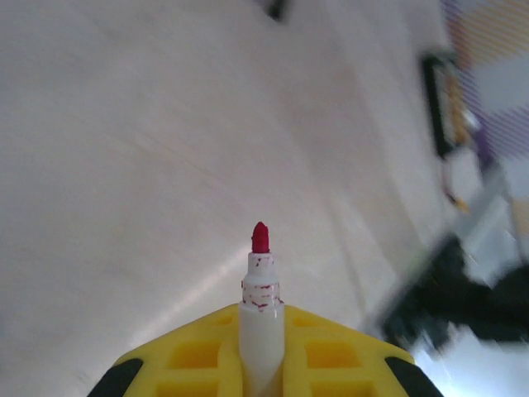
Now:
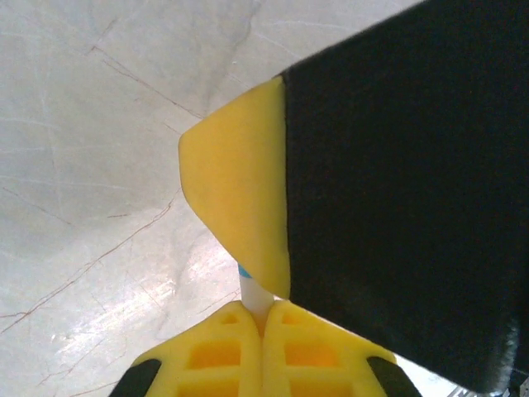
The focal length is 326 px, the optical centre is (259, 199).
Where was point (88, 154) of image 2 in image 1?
[62, 163]
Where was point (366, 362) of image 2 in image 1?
on the gripper
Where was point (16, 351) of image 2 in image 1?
[26, 278]
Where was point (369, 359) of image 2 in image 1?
on the gripper
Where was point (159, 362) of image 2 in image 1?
on the gripper
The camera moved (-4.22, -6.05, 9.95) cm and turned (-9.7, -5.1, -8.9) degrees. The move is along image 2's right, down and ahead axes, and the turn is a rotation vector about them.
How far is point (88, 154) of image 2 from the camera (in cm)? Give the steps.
Match in image 1: (62, 163)
Lens distortion: small
With the camera's turn undone = (62, 163) rotated by (9.7, 5.1, 8.9) degrees = (105, 81)
Shift in y = 81 − 154 = -73 px
Pixels from centre = 81 − 199 = -118 px
Depth = (focal length × move down − pixels from centre × move ahead) ÷ shift = (326 × (-6.05) − (-118) × 9.95) ÷ (-73) = (-1972.3 − (-1174.1)) ÷ (-73) = -798.2 ÷ (-73) = 10.9 cm
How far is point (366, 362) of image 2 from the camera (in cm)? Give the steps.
Match in image 1: it moves with the camera, so can't triangulate
Depth by eye ≈ 6.0 cm
